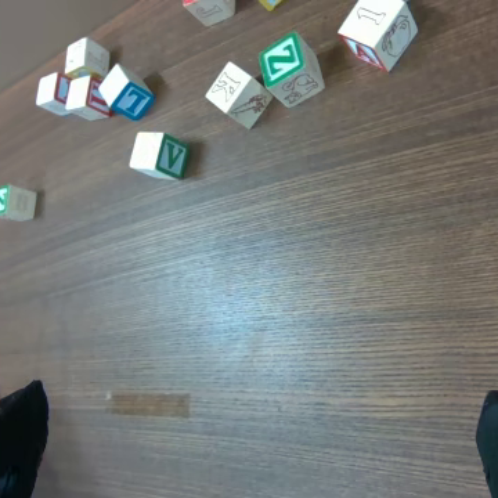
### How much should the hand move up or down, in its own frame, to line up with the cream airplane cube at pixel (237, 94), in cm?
3.9 up

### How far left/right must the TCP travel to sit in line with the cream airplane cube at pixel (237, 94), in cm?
1.9 left

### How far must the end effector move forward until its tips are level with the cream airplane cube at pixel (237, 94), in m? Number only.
0.247

